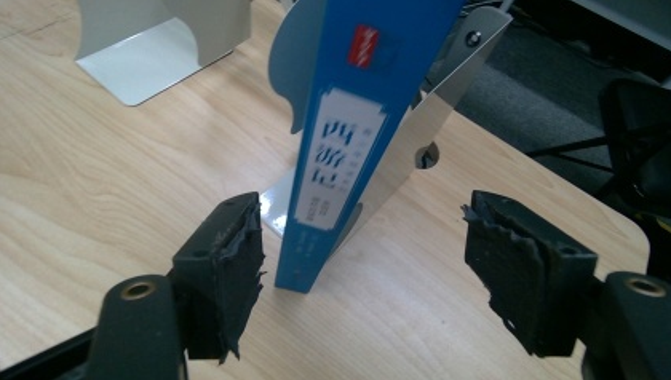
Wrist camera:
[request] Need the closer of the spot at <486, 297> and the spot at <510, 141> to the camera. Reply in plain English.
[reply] The spot at <486, 297> is closer.
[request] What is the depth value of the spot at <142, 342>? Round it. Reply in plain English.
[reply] Around 5 cm.
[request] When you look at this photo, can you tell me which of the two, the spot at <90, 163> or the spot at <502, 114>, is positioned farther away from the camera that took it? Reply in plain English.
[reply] The spot at <502, 114> sits farther back.
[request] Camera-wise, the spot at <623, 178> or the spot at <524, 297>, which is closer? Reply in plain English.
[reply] The spot at <524, 297> sits closer.
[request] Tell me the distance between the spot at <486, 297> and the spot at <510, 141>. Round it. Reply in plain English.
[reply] About 121 cm, straight-line.
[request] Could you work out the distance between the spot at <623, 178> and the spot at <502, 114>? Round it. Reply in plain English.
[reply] ~70 cm
